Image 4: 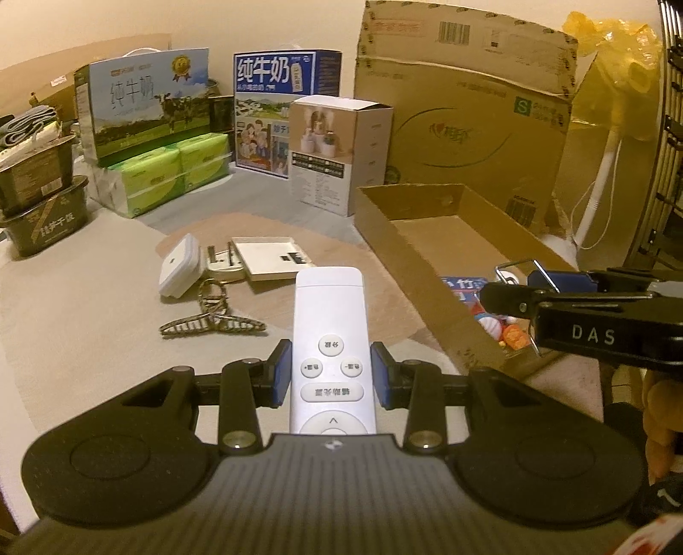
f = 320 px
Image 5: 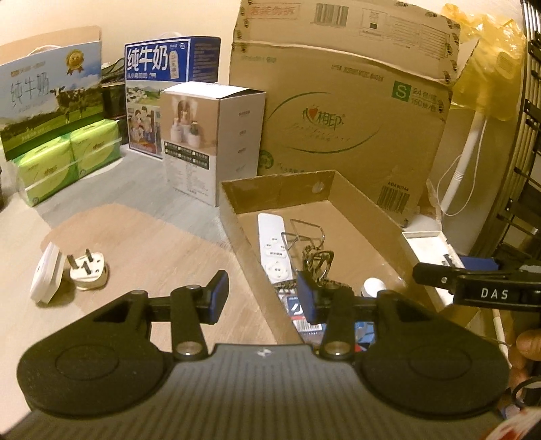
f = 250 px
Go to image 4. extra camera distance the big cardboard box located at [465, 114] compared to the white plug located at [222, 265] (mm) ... 92
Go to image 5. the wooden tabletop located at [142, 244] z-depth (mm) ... 323
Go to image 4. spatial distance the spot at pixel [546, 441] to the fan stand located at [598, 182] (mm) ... 1045
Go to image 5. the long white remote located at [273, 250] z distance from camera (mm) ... 321
